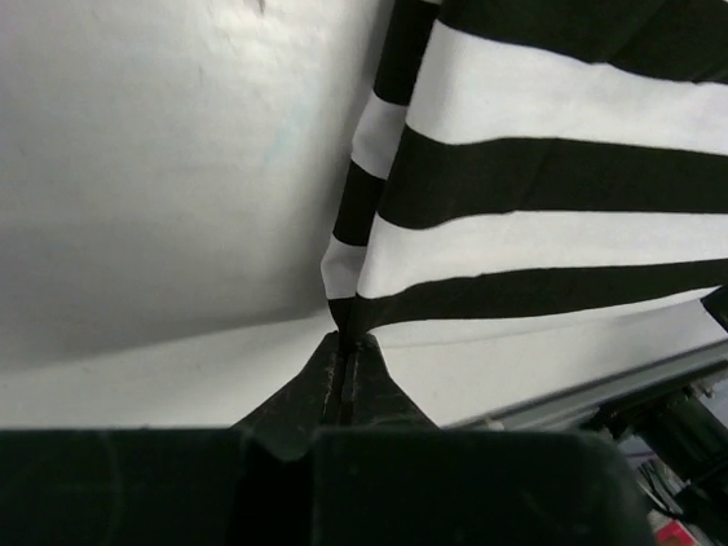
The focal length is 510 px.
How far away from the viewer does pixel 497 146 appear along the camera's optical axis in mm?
115

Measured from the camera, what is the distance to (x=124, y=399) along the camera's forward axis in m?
0.145

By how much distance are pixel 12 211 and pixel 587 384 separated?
33.5 cm

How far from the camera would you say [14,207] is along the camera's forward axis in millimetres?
96

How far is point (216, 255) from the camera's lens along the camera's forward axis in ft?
0.410

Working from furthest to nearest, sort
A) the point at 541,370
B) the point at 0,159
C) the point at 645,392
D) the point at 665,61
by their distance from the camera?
the point at 645,392
the point at 541,370
the point at 665,61
the point at 0,159

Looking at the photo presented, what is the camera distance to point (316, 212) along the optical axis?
0.425 ft

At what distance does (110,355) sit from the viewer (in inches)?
5.19

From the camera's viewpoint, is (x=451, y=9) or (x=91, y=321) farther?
(x=91, y=321)

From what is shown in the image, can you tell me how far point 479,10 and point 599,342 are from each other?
0.244m

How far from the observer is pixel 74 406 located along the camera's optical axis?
0.139 metres

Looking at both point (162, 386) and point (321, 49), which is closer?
point (321, 49)

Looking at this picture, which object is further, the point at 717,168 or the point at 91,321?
the point at 717,168

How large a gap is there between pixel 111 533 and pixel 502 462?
25 mm

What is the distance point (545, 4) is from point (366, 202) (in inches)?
2.13

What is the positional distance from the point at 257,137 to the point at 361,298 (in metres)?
0.044

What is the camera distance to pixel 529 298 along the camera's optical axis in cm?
17.1

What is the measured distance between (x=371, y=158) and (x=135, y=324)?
72 millimetres

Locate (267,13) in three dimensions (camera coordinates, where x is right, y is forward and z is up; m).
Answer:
(-0.017, 0.093, 0.047)

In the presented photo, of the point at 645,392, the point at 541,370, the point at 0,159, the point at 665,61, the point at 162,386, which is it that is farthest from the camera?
the point at 645,392

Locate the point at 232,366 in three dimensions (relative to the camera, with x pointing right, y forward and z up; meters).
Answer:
(-0.041, 0.157, -0.029)

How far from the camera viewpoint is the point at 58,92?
87 millimetres

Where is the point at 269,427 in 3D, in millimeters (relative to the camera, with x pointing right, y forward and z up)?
(-15, 79, -24)
